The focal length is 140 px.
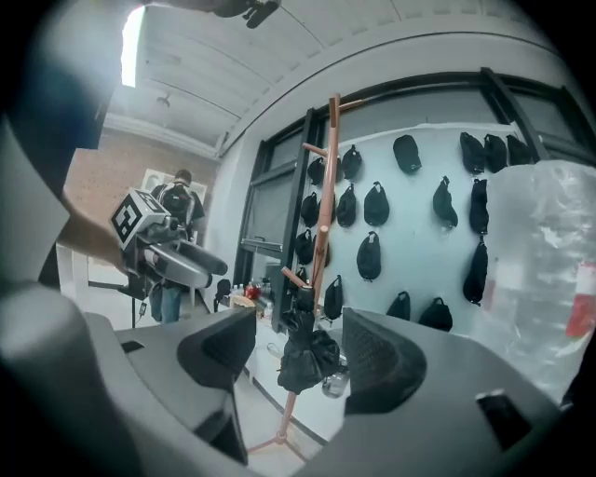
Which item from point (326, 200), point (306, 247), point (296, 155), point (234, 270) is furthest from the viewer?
point (234, 270)

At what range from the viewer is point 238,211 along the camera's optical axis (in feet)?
5.708

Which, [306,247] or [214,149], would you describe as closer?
[306,247]

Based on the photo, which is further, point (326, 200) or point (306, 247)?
point (306, 247)

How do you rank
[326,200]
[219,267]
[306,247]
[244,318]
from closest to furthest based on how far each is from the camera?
[244,318], [219,267], [326,200], [306,247]

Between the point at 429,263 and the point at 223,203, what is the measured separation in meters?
2.111

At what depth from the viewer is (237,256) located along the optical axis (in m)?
1.751

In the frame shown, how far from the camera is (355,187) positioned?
89.9 centimetres

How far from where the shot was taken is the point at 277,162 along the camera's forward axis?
1730 mm

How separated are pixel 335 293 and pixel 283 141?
76.72 inches

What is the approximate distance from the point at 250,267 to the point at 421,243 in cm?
177.6

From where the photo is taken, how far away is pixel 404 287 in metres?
0.627

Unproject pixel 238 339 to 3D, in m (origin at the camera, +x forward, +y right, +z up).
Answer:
(0.075, -0.039, -0.065)

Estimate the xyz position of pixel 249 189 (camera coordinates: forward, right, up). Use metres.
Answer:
(1.789, -0.671, 0.667)

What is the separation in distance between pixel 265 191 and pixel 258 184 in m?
0.213

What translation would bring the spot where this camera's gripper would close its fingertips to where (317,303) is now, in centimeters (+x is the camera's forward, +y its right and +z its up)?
(24.7, 5.6, -11.8)

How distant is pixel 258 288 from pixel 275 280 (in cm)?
26.1

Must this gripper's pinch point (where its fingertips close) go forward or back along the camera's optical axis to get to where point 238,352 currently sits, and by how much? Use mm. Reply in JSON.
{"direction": "back", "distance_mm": 35}

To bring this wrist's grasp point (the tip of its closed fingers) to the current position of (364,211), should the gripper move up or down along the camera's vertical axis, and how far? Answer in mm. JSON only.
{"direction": "up", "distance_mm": 224}

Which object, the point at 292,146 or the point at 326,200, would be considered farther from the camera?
the point at 292,146

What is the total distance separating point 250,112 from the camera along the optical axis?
149.6cm

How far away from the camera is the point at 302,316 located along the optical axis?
294mm

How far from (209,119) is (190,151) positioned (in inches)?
26.59

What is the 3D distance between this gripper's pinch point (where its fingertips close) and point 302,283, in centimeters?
26.6

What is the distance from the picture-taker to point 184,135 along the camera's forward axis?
1.615 m

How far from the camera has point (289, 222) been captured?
113.0 cm

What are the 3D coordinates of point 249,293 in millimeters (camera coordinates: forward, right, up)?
(1554, -586, -638)
